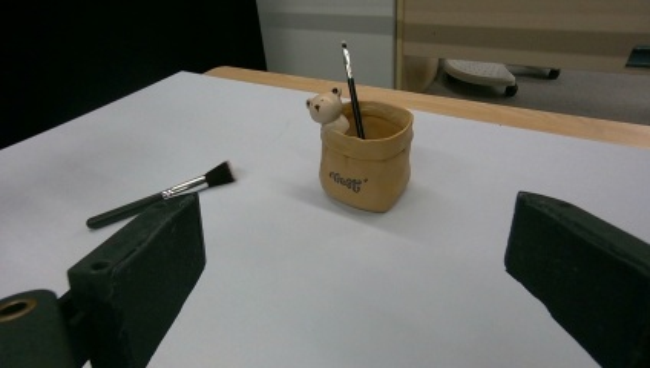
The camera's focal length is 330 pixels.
### Planning a pinch grasp on the pot: how wide is it? In inches, please. Tell me briefly.
About 2.9 in.

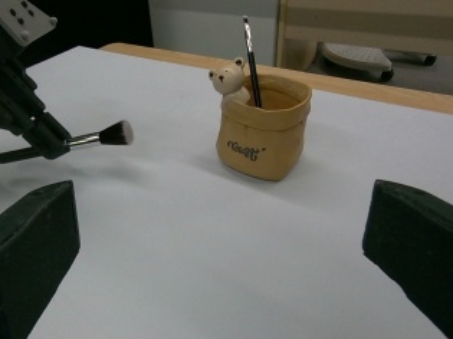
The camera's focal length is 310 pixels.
### Planning a pinch grasp on the tan holder: how wide is it? In inches, please. Tell me briefly.
About 2.9 in.

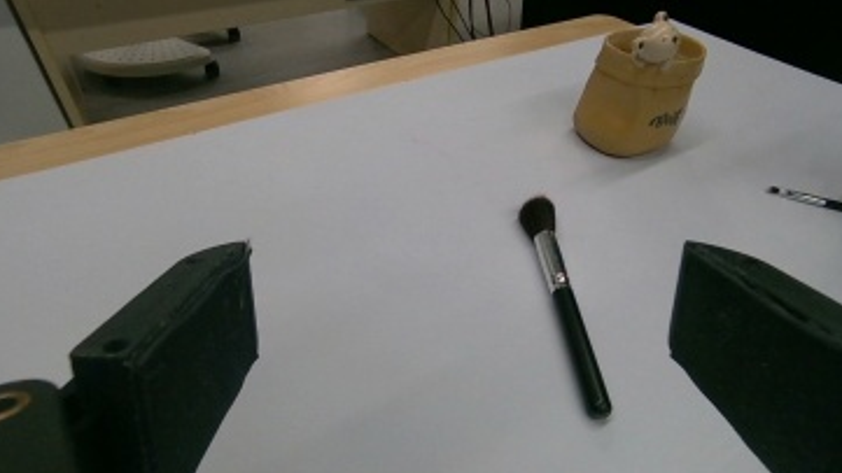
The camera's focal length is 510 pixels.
### Planning a pinch grasp on the tan fabric pouch: how wide is it? In inches, please. Tell me briefly.
About 3.1 in.

